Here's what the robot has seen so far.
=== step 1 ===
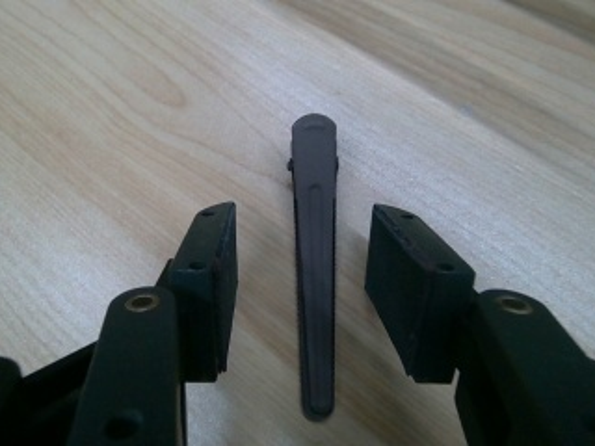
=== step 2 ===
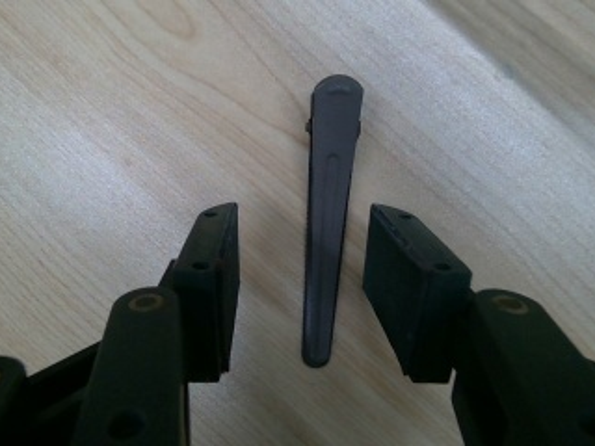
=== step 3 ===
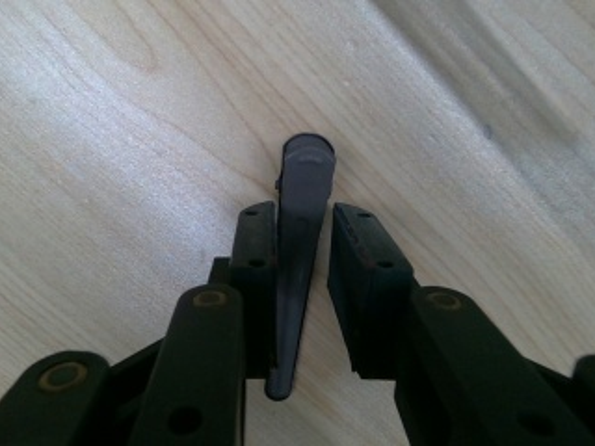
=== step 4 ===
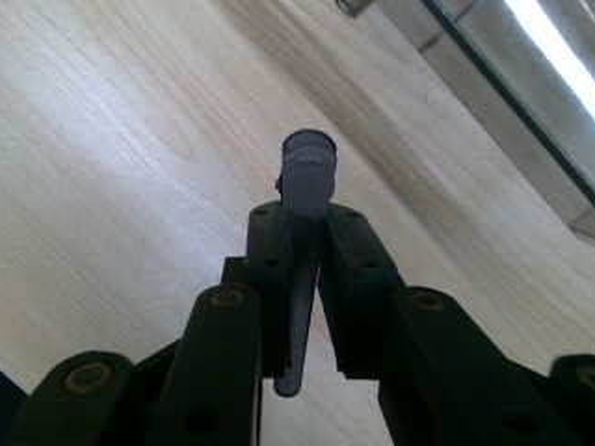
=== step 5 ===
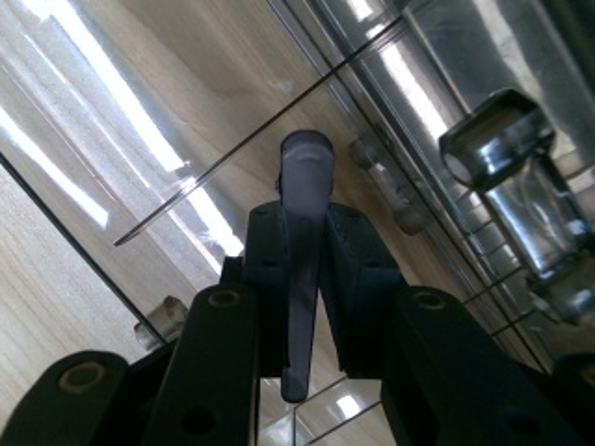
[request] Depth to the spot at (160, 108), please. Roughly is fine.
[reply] 0.14 metres.
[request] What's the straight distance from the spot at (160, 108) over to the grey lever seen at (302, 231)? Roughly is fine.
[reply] 0.08 metres.
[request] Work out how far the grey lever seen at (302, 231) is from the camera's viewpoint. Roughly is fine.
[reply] 0.09 metres.
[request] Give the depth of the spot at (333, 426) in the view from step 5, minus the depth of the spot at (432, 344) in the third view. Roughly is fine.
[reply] 0.10 metres.
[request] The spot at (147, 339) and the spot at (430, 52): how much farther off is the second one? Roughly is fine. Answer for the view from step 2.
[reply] 0.05 metres.
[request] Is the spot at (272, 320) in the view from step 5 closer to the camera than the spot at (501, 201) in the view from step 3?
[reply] Yes.
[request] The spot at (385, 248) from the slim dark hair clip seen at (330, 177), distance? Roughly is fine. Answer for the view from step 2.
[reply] 0.03 metres.
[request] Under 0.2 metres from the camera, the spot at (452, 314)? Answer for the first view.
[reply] Yes.
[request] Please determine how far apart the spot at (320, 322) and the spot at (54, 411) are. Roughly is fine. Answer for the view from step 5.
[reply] 0.11 metres.
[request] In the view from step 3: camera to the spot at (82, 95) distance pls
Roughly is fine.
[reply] 0.10 metres.
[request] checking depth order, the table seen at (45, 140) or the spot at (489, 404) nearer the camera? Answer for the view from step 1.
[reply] The spot at (489, 404).
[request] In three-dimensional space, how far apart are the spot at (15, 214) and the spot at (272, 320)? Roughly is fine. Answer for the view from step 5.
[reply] 0.12 metres.
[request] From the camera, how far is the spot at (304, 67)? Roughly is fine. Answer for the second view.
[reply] 0.11 metres.
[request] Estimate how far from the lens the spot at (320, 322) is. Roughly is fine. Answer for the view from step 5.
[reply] 0.16 metres.
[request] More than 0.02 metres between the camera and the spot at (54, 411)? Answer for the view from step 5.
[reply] Yes.
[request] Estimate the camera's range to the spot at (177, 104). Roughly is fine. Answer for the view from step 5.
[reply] 0.14 metres.
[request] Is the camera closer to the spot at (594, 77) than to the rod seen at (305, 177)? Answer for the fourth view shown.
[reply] No.
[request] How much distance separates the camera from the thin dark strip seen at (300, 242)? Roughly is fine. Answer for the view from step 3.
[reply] 0.09 metres.
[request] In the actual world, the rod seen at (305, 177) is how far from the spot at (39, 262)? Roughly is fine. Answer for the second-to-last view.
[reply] 0.14 metres.
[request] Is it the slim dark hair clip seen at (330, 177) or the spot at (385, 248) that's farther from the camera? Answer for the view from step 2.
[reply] The slim dark hair clip seen at (330, 177).
